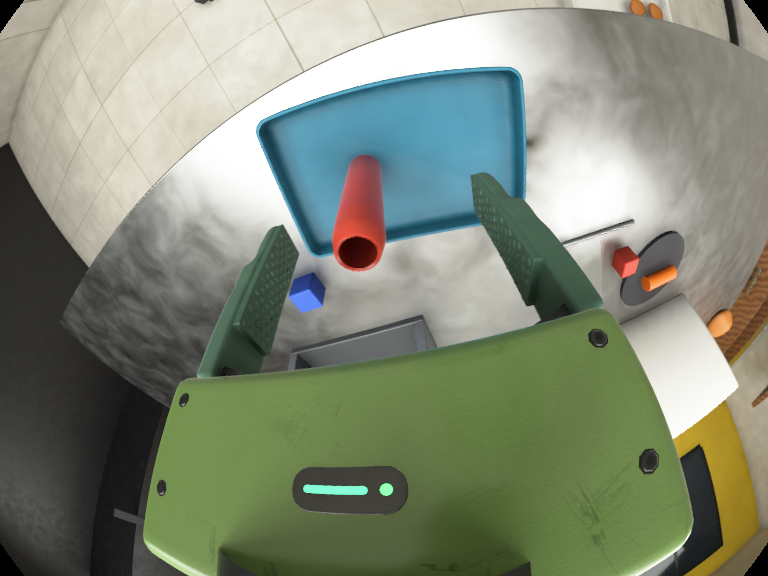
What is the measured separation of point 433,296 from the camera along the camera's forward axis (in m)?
0.29

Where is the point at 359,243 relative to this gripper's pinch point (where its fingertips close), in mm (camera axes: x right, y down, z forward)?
(-9, 16, -4)

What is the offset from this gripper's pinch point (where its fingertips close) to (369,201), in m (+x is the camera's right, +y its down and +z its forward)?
(-0.004, -0.002, -0.015)

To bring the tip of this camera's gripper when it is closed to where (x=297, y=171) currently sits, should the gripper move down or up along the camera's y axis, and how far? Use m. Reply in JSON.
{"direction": "up", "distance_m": 0.049}

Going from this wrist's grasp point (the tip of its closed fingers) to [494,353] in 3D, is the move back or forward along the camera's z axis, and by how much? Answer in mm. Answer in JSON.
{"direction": "back", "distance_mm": 96}

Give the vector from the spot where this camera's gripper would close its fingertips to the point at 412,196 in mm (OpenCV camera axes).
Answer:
(25, -33, 67)

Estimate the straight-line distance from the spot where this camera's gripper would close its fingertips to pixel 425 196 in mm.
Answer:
83

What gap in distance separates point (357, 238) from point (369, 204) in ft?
0.07

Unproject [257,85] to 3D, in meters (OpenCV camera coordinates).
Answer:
(-0.455, -0.729, 0.741)

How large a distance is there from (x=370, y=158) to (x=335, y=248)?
0.10 meters

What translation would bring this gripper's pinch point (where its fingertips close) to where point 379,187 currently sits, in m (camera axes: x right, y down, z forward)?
(0.001, -0.018, 0.008)

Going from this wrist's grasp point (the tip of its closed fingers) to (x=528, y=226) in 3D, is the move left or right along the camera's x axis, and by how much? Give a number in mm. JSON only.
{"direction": "right", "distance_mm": 53}

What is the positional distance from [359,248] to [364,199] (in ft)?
0.08

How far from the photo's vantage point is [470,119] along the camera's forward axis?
0.540 feet

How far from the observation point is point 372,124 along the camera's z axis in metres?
0.17

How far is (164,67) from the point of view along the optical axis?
593mm

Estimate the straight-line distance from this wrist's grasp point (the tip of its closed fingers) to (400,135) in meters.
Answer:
0.08

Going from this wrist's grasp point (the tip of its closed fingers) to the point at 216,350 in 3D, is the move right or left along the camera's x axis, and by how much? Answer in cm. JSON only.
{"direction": "left", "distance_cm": 5.5}

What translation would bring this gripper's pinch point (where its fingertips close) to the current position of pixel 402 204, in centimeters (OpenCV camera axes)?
(1.8, -2.8, 7.1)

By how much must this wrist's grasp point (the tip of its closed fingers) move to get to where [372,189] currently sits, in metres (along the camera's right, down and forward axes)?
(-0.003, -0.013, -0.003)
